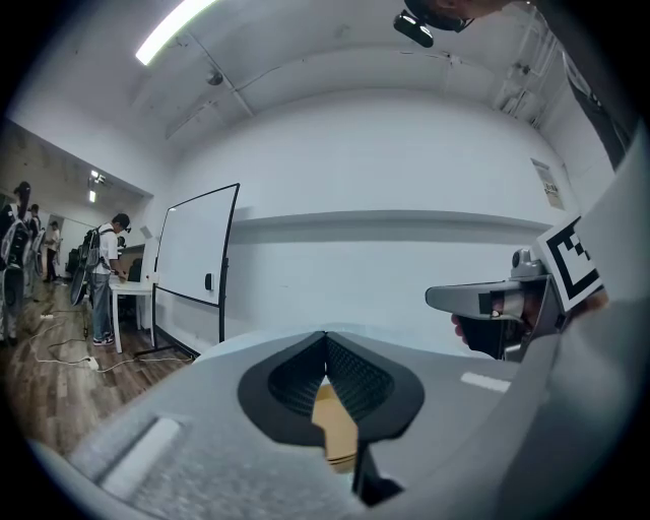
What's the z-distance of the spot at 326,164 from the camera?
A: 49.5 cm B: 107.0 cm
B

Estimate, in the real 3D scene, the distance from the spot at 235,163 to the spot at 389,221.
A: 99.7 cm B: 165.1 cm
B

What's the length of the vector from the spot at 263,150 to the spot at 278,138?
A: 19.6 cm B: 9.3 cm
A

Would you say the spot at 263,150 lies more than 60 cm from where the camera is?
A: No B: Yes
B

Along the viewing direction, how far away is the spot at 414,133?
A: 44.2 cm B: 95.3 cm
B

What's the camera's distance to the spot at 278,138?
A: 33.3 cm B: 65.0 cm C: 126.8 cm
C

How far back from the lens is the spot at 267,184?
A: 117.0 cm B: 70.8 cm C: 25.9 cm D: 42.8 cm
A

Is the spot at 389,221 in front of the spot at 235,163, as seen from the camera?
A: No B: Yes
B

